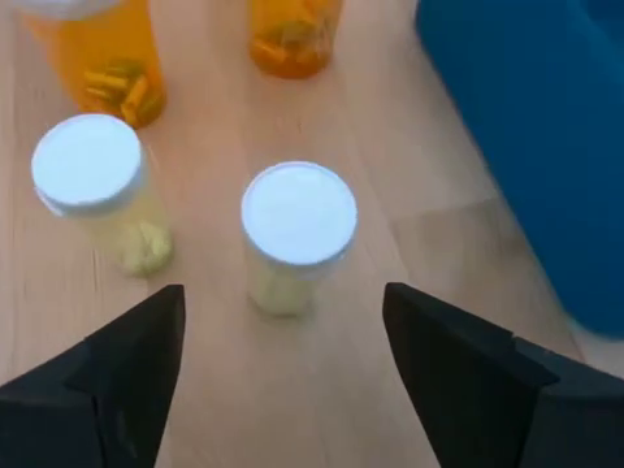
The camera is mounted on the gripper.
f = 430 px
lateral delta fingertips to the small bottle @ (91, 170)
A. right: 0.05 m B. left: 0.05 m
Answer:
B
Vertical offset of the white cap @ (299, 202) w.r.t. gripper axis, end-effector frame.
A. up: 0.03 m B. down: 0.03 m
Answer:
A
